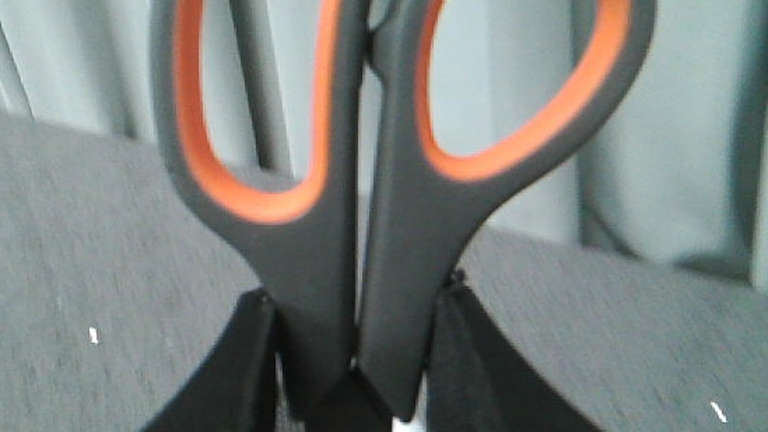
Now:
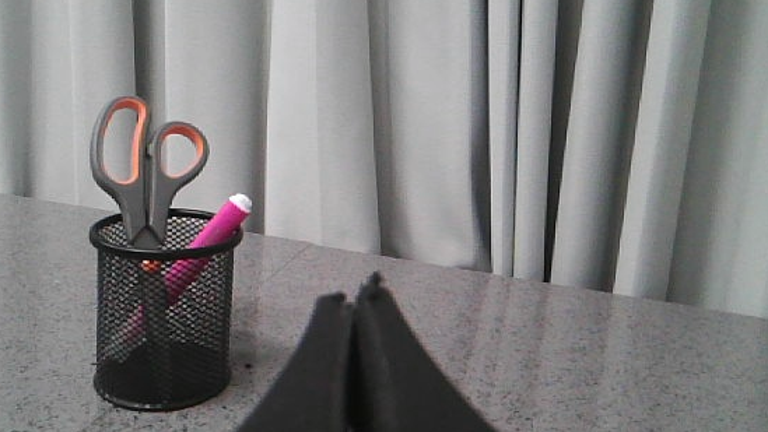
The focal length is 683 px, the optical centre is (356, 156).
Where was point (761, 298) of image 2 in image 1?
out of view
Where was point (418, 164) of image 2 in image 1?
[645, 120]
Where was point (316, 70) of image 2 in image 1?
[493, 1]
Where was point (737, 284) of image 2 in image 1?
out of view
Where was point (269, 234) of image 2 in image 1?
hidden
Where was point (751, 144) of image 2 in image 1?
out of view
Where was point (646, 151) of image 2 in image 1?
out of view
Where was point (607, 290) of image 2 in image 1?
out of view
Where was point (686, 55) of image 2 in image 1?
out of view
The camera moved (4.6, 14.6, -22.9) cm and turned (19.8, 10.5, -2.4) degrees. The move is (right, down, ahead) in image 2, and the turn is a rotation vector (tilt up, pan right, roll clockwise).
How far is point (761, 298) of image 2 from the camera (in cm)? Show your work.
Match in image 1: out of view, so can't triangulate
Depth ≈ 63.4 cm
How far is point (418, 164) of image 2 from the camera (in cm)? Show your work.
Match in image 1: (645, 120)
Lens distortion: small
Corrected for the turn = (645, 120) rotated by (-19.8, -10.5, 2.4) degrees = (511, 367)
Disparity in y = 367 − 164 = 203 px
Pixels from centre = 367 − 156 = 211 px
Depth = (focal length × move down − pixels from centre × move ahead) / disparity = (683 × 14.6 − 211 × (-22.9)) / 203 = (9971.8 − (-4831.9)) / 203 = 14803.7 / 203 = 72.9 cm
